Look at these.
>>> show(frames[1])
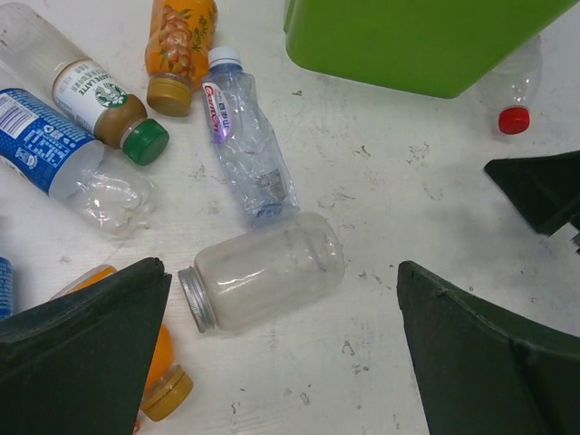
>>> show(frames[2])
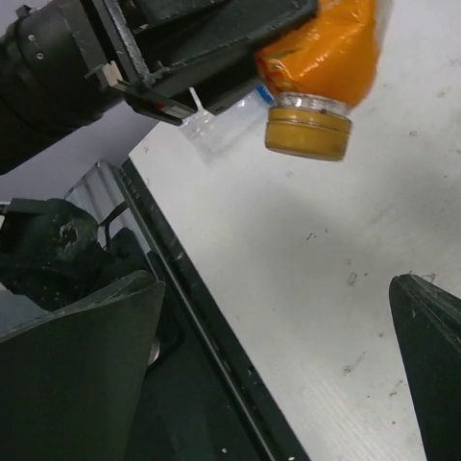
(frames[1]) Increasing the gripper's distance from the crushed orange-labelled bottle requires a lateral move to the right.
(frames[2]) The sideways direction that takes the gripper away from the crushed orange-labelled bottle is left.
